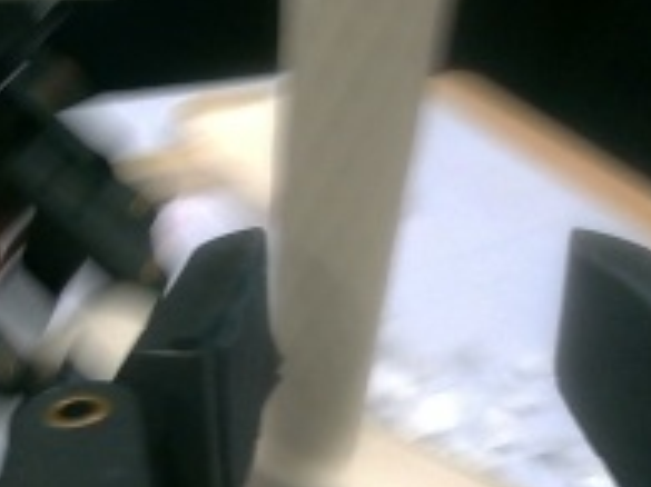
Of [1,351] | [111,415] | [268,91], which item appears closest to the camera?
[111,415]

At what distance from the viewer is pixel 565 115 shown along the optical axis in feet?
5.200

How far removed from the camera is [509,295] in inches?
16.67

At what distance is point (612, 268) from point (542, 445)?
0.873 ft

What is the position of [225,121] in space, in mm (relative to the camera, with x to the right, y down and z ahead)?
(-72, -88, 534)

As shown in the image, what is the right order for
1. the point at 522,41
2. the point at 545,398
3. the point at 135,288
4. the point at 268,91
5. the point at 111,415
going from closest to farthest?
the point at 111,415 → the point at 135,288 → the point at 545,398 → the point at 268,91 → the point at 522,41

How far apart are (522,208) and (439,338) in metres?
0.164

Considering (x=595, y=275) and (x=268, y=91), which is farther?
(x=268, y=91)

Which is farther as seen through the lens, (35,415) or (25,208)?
(25,208)

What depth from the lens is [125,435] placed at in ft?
0.213

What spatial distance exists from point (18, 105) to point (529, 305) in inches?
12.18

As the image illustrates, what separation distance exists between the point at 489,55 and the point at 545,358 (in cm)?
122.2

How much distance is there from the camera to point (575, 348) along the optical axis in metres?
0.099

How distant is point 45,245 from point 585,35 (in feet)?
4.853

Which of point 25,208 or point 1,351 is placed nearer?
point 1,351

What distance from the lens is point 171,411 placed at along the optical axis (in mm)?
74

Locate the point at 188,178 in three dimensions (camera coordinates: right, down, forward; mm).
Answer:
(-86, -41, 465)

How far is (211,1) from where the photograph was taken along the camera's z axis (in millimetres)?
1109

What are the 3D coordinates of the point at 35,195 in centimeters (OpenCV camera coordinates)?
(-7.4, -1.2, 19.0)

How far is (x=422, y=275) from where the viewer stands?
0.429 metres

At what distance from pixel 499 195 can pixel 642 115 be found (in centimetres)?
126.2

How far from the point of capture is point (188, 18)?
3.630 ft

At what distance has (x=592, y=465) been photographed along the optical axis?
326 millimetres
